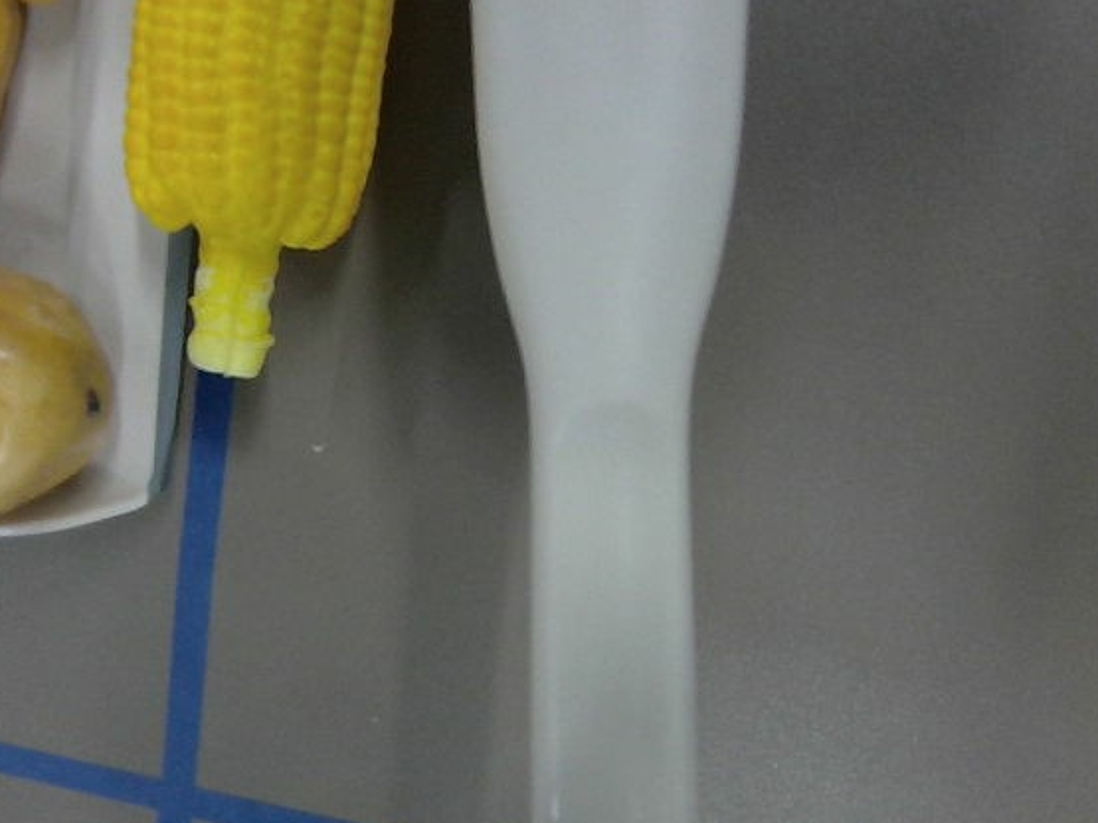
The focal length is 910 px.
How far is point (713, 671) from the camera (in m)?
0.235
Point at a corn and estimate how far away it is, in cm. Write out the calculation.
Location: (262, 22)
Edge pixels: (126, 131), (373, 152)
Span in pixels = √((373 - 126)² + (152 - 131)²) = 248 px
Actual span ≈ 4.9 cm
Distance = focal length · actual span / span in pixels = 910 · 4.9 / 248 = 18.0 cm
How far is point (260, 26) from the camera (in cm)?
17.3
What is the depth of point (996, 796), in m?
0.234
